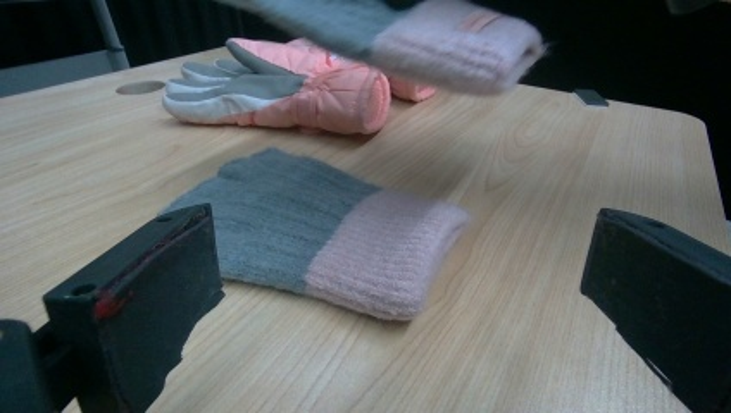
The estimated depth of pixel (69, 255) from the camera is 0.188 m.
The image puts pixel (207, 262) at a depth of 0.081 m.
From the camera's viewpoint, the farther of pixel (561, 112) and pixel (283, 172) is pixel (561, 112).
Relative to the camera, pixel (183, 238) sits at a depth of 0.072 m.
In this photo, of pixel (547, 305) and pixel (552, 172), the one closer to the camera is pixel (547, 305).
